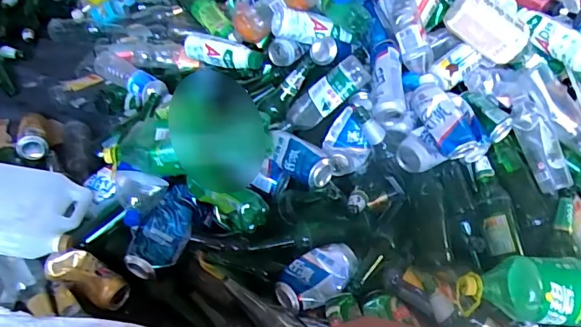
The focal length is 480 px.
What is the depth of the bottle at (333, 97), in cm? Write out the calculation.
Edges: (291, 127), (366, 66)
Physical size ≈ 20.2 cm
Size in pixels = √((366 − 291)² + (127 − 66)²) = 97 px
Distance = focal length × physical size / size in pixels = 480 × 20.2 / 97 = 100.0 cm
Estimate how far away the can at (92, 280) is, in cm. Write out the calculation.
Edges: (50, 255), (127, 300)
Physical size ≈ 16.7 cm
Size in pixels = √((127 − 50)² + (300 − 255)²) = 89 px
Distance = focal length × physical size / size in pixels = 480 × 16.7 / 89 = 90.1 cm
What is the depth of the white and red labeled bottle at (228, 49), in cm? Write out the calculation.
Edges: (183, 43), (262, 63)
Physical size ≈ 19.3 cm
Size in pixels = √((262 − 183)² + (63 − 43)²) = 81 px
Distance = focal length × physical size / size in pixels = 480 × 19.3 / 81 = 114.4 cm
